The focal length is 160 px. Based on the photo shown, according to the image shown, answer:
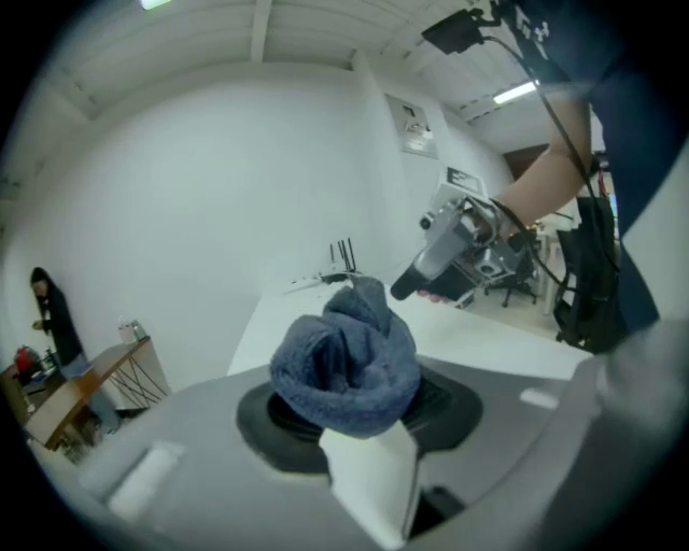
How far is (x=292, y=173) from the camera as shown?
2.977 ft

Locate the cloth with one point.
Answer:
(345, 356)

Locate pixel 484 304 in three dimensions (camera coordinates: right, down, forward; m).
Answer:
(1.366, 0.311, 1.352)

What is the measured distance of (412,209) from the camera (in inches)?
42.05

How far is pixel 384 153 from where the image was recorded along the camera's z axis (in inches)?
40.80

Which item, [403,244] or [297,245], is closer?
[297,245]

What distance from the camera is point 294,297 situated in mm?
767

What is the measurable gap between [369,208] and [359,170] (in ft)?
0.96

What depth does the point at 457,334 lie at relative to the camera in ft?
0.97

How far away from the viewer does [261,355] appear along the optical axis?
36.0cm

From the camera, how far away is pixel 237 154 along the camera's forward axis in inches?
29.45

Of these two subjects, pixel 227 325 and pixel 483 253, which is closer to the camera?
pixel 483 253

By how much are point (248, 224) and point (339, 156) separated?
771 millimetres

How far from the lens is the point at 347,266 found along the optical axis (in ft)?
2.91

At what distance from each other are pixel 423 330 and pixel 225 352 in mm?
1180

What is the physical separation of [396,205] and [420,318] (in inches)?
37.78

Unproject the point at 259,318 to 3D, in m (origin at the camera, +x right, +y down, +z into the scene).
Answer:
(-0.366, 0.182, 0.598)

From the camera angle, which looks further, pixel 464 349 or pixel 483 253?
pixel 464 349
